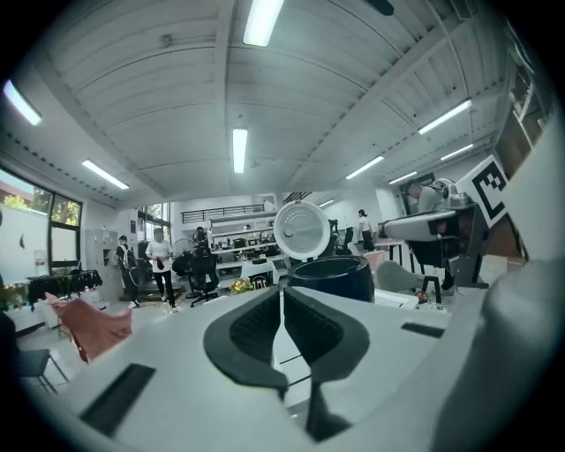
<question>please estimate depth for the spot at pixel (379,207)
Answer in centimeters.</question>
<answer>439 cm</answer>
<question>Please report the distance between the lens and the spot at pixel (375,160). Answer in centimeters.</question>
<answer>260 cm</answer>
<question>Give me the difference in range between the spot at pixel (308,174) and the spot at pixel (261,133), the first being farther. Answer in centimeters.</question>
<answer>183 cm</answer>
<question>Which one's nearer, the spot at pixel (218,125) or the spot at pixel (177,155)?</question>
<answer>The spot at pixel (218,125)</answer>
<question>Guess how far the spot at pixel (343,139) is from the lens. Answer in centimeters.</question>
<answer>240 cm</answer>
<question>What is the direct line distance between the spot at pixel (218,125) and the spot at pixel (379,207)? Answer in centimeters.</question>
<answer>550 cm</answer>
